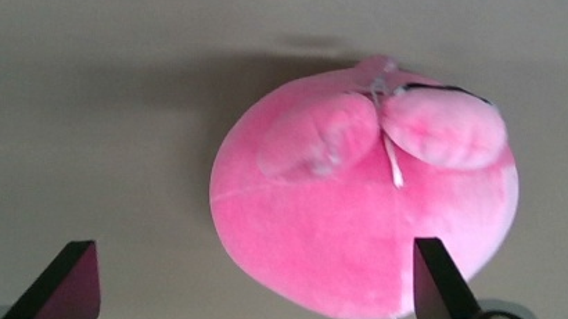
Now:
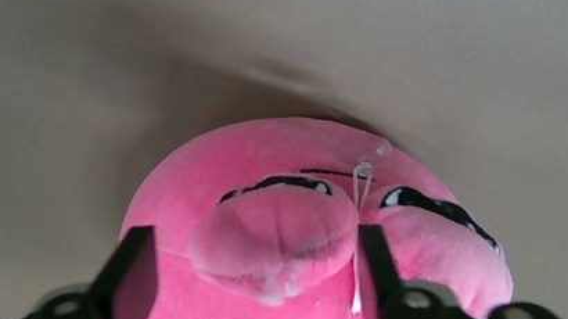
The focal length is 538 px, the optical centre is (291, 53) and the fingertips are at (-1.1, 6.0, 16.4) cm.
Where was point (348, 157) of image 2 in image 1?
[365, 81]
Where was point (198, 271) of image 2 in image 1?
[270, 177]
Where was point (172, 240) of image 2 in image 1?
[249, 180]
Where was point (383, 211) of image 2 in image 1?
[394, 97]
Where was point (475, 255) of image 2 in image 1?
[467, 106]
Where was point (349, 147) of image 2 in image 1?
[364, 74]
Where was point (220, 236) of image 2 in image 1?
[277, 143]
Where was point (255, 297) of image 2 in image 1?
[312, 176]
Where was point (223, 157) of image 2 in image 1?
[270, 111]
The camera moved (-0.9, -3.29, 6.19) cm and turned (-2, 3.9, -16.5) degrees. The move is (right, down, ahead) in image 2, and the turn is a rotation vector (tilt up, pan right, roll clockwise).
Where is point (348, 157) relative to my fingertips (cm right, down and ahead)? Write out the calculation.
Match in image 1: (365, 81)
Lens distortion: small
Corrected for the turn = (365, 81) rotated by (2, -3.9, 16.5) degrees = (320, 77)
Parallax in y = 77 - 157 = -80 px
Pixels from centre = 77 - 53 = 24 px
Depth = (focal length * move down - pixels from centre * move ahead) / parallax = (538 * (-3.29) - 24 * 6.19) / (-80) = (-1770.02 - 148.56) / (-80) = -1918.58 / (-80) = 24.0 cm
Right of the camera = (x - centre x) * depth / focal length = (348 - 291) * 24.0 / 538 = 2.5 cm
Down from the camera = (y - centre y) * depth / focal length = (157 - 53) * 24.0 / 538 = 4.6 cm
From the fingertips = (right, down, depth) - fingertips = (2.5, 4.6, 24.0) - (-1.1, 6.0, 16.4) = (3.6, -1.4, 7.6) cm
Between the fingers? no
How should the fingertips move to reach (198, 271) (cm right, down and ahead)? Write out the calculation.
Match in image 1: (270, 177)
Lens distortion: small
Corrected for the turn = (270, 177) rotated by (2, -3.9, 16.5) degrees = (202, 142)
Parallax in y = 142 - 271 = -129 px
Pixels from centre = 142 - 53 = 89 px
Depth = (focal length * move down - pixels from centre * move ahead) / parallax = (538 * (-3.29) - 89 * 6.19) / (-129) = (-1770.02 - 550.91) / (-129) = -2320.93 / (-129) = 18.0 cm
Right of the camera = (x - centre x) * depth / focal length = (198 - 291) * 18.0 / 538 = -3.1 cm
Down from the camera = (y - centre y) * depth / focal length = (271 - 53) * 18.0 / 538 = 7.3 cm
From the fingertips = (right, down, depth) - fingertips = (-3.1, 7.3, 18.0) - (-1.1, 6.0, 16.4) = (-2.0, 1.3, 1.6) cm
Between the fingers? maybe
